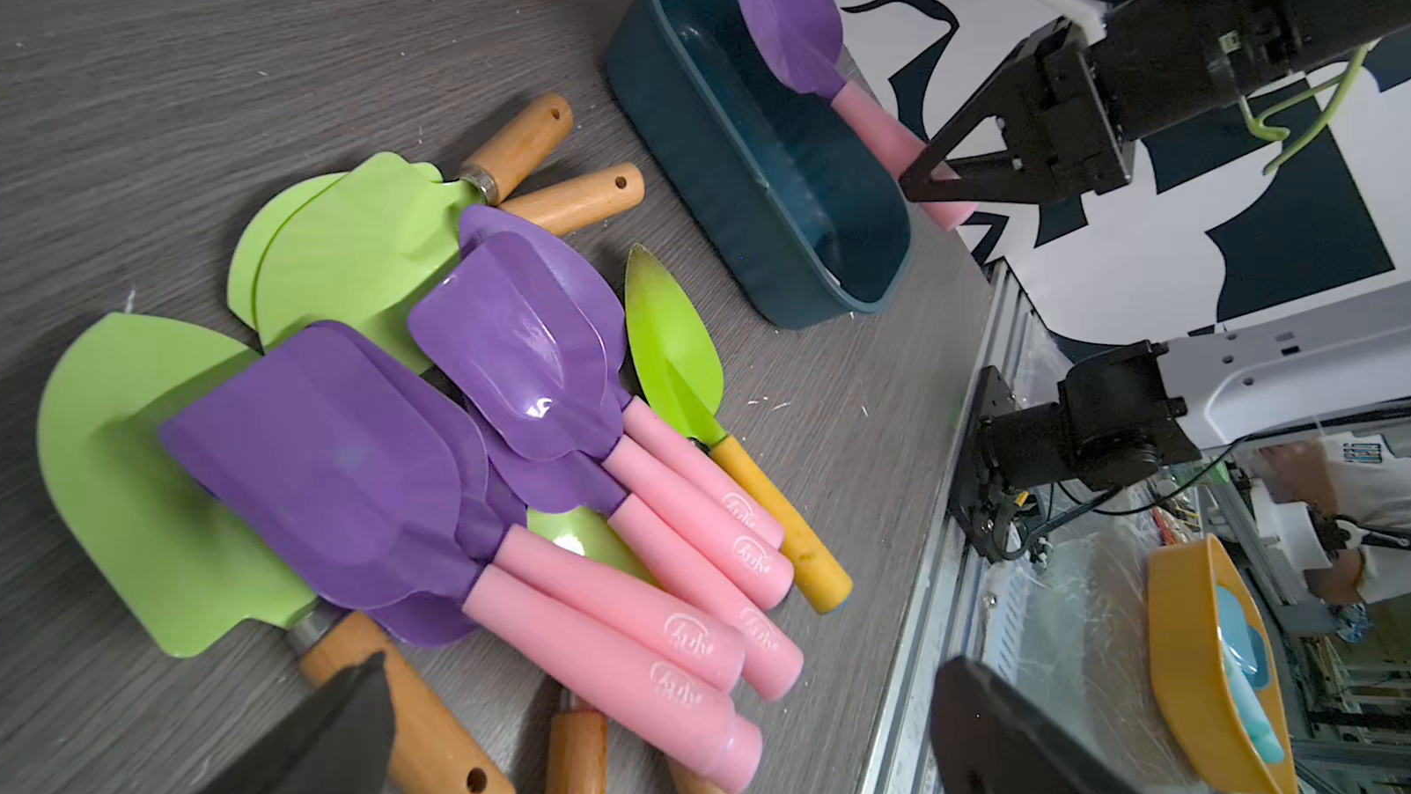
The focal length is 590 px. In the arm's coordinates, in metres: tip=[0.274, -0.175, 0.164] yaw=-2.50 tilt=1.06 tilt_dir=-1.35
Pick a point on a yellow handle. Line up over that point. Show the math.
Yellow handle: at (826, 586)
Where the gripper would land: (417, 688)
Offset right in the picture ≈ 0.198 m
Offset up in the picture ≈ 0.041 m
Picture right, in the arm's axes = (cos(yaw), sin(yaw)) = (cos(-2.50), sin(-2.50)) = (-0.801, -0.598)
Picture up, in the arm's axes = (-sin(yaw), cos(yaw)) = (0.598, -0.801)
Move = offset right × picture right + offset up × picture up = 0.198 × (-0.801, -0.598) + 0.041 × (0.598, -0.801) = (-0.134, -0.151) m
New position = tip + move = (0.274, -0.175) + (-0.134, -0.151) = (0.140, -0.326) m
Distance to move = √((-0.134)² + (-0.151)²) = 0.202 m
Lined up before moving (within 0.02 m)? 0.202 ≥ 0.02, so no
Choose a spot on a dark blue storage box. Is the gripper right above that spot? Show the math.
Dark blue storage box: at (709, 131)
Where the gripper would land: (417, 688)
Offset right in the picture ≈ 0.108 m
Offset up in the picture ≈ 0.258 m
Picture right, in the arm's axes = (cos(yaw), sin(yaw)) = (cos(-2.50), sin(-2.50)) = (-0.801, -0.598)
Picture up, in the arm's axes = (-sin(yaw), cos(yaw)) = (0.598, -0.801)
Move = offset right × picture right + offset up × picture up = 0.108 × (-0.801, -0.598) + 0.258 × (0.598, -0.801) = (0.068, -0.271) m
New position = tip + move = (0.274, -0.175) + (0.068, -0.271) = (0.342, -0.446) m
Distance to move = √(0.068² + (-0.271)²) = 0.279 m
Lined up (within 0.02 m)? 0.279 ≥ 0.02, so no
